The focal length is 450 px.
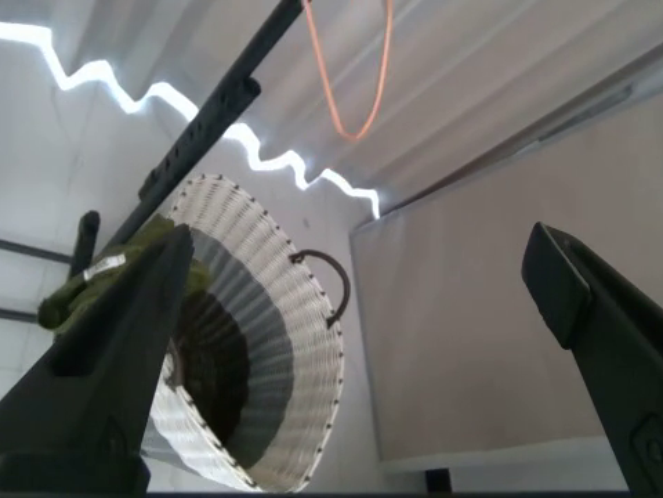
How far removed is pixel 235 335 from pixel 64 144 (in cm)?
62.1

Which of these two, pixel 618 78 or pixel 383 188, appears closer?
pixel 618 78

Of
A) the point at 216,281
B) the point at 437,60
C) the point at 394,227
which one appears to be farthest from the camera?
the point at 394,227

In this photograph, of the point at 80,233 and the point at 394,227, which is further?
the point at 394,227

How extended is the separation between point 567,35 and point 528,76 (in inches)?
5.62

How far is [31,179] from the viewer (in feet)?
3.223

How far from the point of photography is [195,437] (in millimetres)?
618

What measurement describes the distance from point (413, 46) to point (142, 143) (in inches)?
30.43

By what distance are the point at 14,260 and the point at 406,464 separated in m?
1.109

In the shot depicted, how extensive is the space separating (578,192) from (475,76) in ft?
1.426

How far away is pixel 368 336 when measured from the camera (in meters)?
1.501

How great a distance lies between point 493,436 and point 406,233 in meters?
0.674

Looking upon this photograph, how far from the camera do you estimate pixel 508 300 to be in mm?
1194

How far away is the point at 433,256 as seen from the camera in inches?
55.56

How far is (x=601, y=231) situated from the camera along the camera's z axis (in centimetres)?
107.3

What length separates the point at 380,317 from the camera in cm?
148.8

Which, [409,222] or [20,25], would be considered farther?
[409,222]

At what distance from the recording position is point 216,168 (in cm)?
136.2

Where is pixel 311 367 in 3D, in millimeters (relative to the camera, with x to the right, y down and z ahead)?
(-37, 219, 833)

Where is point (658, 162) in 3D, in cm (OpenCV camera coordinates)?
(75.8, -20.0, 103.4)

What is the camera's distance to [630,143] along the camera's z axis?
1.091 meters

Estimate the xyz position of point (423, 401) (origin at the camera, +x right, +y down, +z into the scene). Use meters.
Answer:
(0.265, 0.440, 1.291)

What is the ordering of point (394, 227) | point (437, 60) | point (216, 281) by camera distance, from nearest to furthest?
point (216, 281)
point (437, 60)
point (394, 227)
